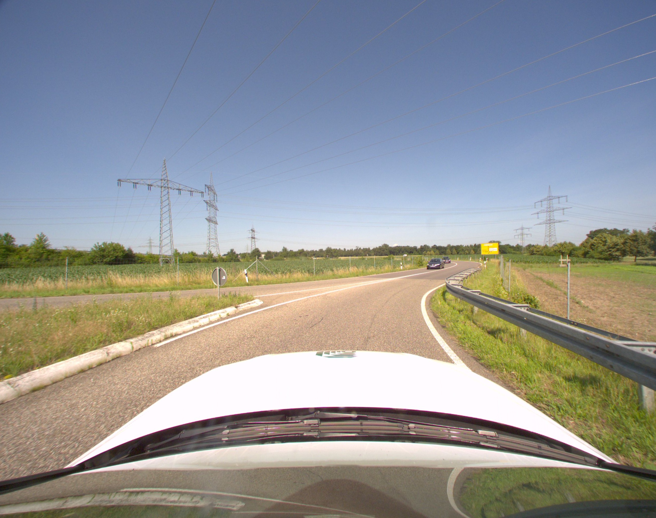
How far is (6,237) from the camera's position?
65.3 meters

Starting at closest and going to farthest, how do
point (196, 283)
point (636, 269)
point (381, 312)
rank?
point (381, 312)
point (196, 283)
point (636, 269)

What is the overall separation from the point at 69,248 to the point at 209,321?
336 feet

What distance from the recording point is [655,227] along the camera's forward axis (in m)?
39.7

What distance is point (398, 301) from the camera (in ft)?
29.9

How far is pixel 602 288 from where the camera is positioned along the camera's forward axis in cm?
1799

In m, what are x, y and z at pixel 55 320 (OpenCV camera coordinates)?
(-5.73, 1.27, 5.07)

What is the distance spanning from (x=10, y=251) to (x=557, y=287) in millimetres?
112348

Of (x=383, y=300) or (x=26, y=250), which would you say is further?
(x=26, y=250)

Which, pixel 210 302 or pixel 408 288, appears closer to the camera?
pixel 210 302

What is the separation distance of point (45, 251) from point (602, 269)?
128 meters

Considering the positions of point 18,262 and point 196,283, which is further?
point 18,262

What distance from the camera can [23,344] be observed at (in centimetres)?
373

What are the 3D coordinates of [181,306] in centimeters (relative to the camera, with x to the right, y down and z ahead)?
(-396, 128, 644)

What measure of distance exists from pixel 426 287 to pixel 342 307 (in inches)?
289

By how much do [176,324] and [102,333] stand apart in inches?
51.6

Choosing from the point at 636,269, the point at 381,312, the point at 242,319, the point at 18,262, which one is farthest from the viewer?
the point at 18,262

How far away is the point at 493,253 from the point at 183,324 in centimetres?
6602

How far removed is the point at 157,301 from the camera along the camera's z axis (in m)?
6.99

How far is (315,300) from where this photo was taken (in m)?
9.08

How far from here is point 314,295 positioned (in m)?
10.5

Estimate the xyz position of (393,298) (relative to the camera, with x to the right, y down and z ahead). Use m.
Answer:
(2.39, 1.58, 9.70)

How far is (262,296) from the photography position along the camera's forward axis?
1061 centimetres
